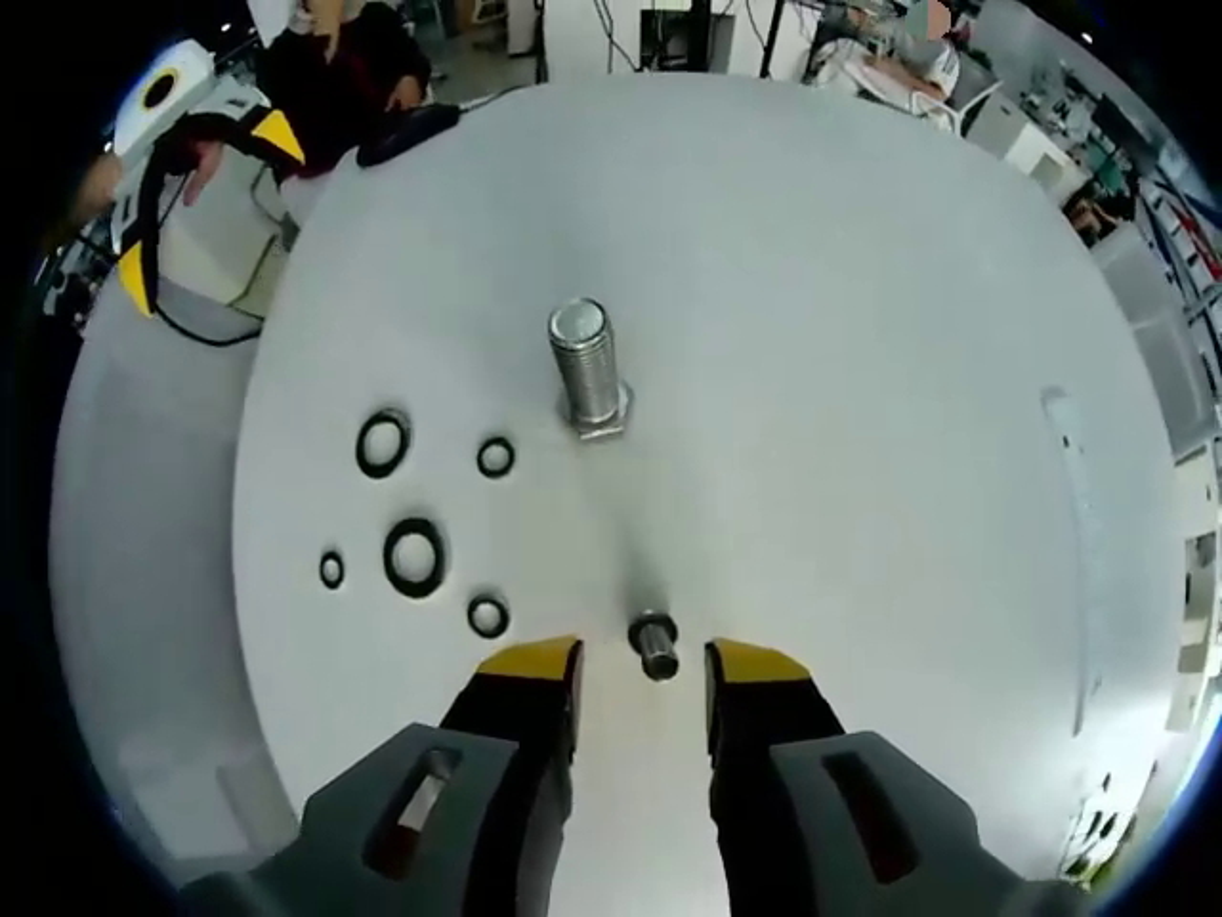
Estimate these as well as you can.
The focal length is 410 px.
### Could you tell me the width of the large bolt located at (579, 325)?
a) 0.7 inches b) 2.6 inches c) 1.4 inches
a

### Out of the large bolt located at (579, 325) and the small washer located at (375, 469), which one is the farther away?
a) the large bolt b) the small washer
b

